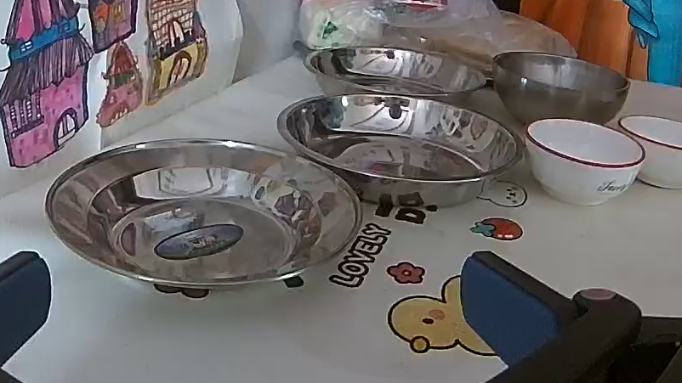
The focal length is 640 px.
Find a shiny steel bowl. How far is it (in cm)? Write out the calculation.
Position in the image: (198, 215)
Edges: (47, 214), (360, 214)
Span in the image = 360 - 47 = 313 px
Real span ≈ 15.9 cm
Distance from the camera = focal length × real span / span in the image = 640 × 15.9 / 313 = 32.5 cm
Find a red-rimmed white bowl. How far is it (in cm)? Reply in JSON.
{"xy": [586, 165], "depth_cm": 36.1}
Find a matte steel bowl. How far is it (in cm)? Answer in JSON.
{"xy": [525, 84], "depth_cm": 49.6}
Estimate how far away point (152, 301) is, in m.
0.281
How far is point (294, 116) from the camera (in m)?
0.443
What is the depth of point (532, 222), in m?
0.363
